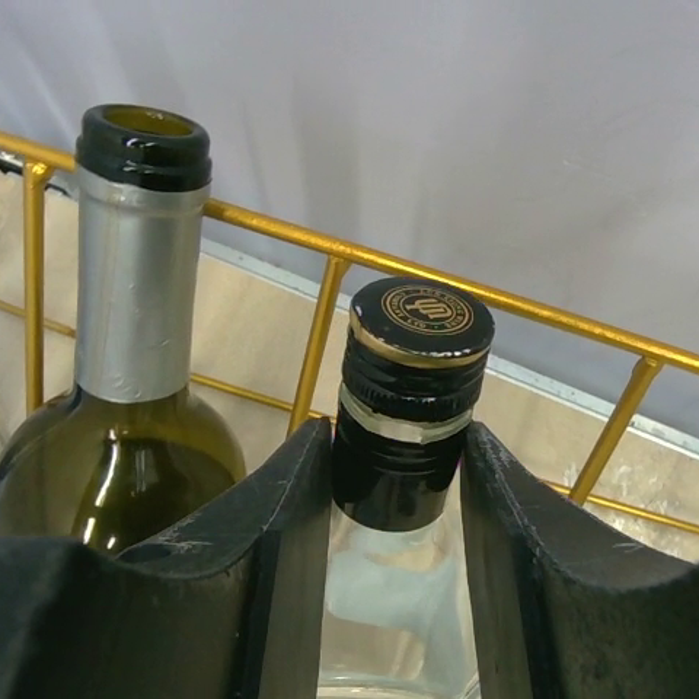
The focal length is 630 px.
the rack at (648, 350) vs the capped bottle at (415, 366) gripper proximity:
capped bottle
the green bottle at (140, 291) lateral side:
left
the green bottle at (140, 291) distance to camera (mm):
151
